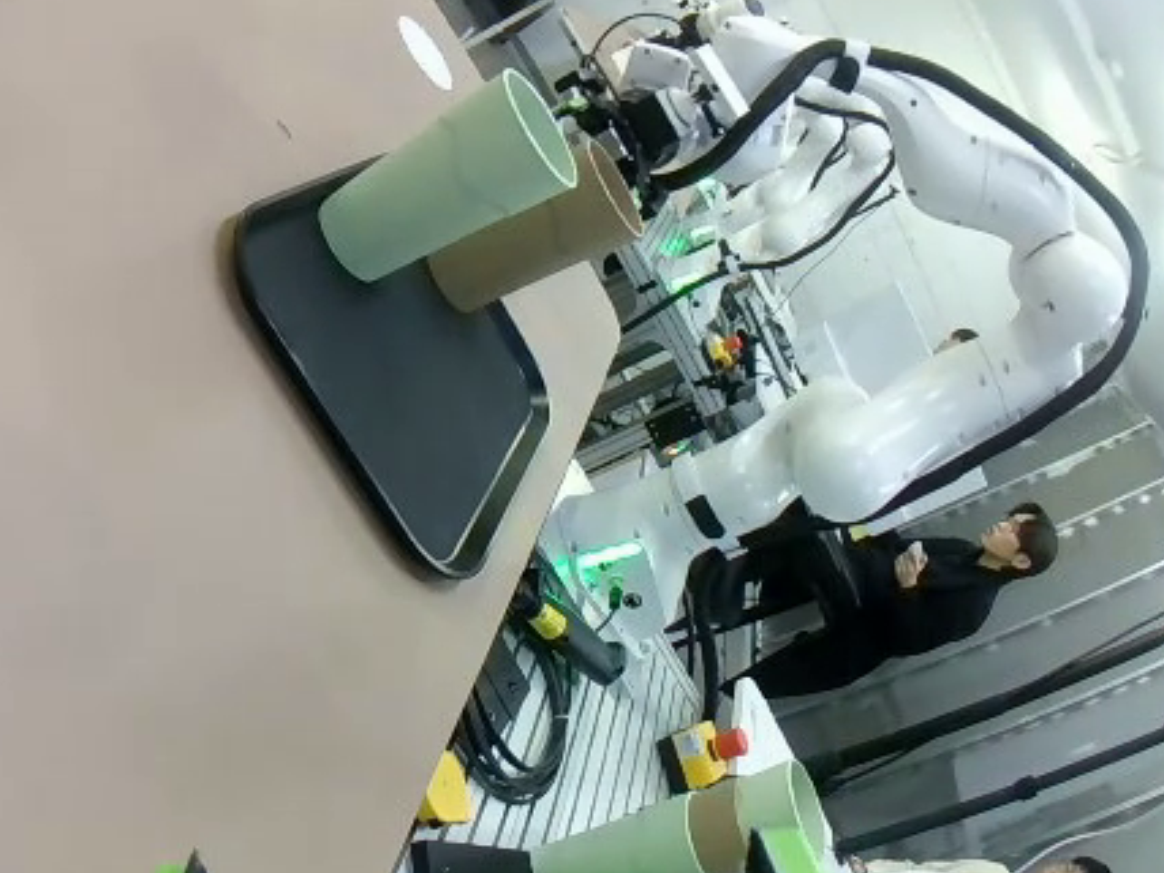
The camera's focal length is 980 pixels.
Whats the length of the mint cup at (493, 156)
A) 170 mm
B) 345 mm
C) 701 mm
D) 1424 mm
A)
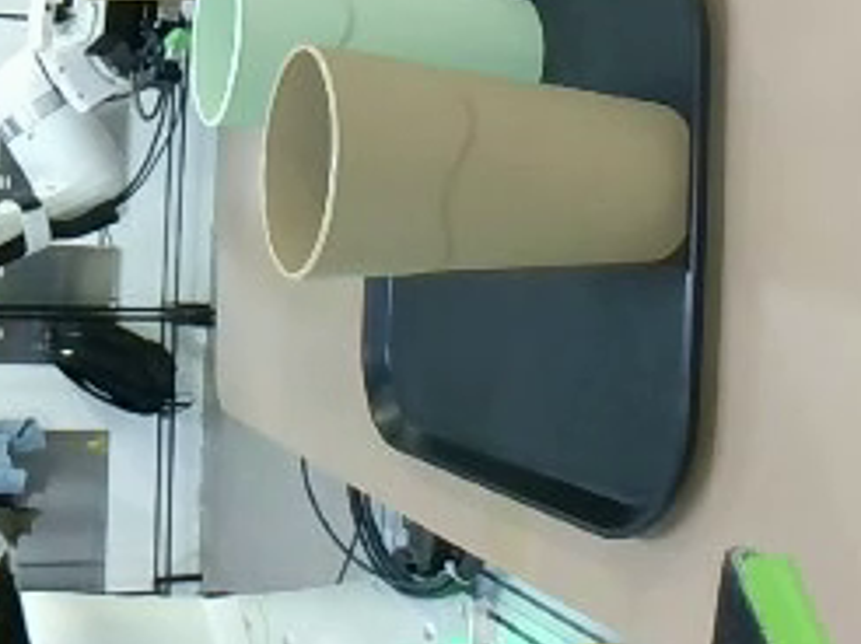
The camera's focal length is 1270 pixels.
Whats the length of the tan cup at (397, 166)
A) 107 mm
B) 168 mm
B)
